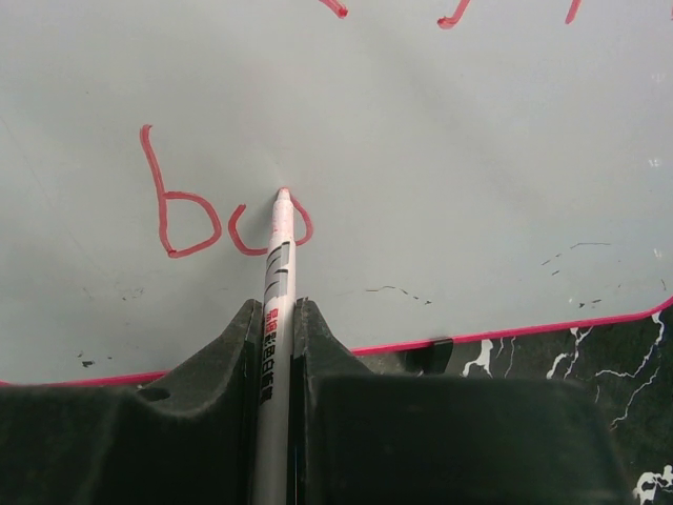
### farther from camera: the point at 579,276 or the white marker located at 279,285?
The point at 579,276

### Depth of the point at 659,404 from the viewer? A rough figure will do.
Around 14 in

### In the actual world, the white marker located at 279,285 is how far from the point at 606,59? A rough figure will do.
Around 6 in

### Distance to the point at 562,338 exceeds distance to the point at 557,224 by how much? A rough figure will do.
Around 4 in

### How far is the point at 376,72 from where the picture was taken? A rough figure will do.
Around 6 in

### How far away does the point at 606,59 sit from the point where this was shot? A rough figure will do.
Around 7 in

### Is the point at 493,134 out past 5 in from the camera?
Yes

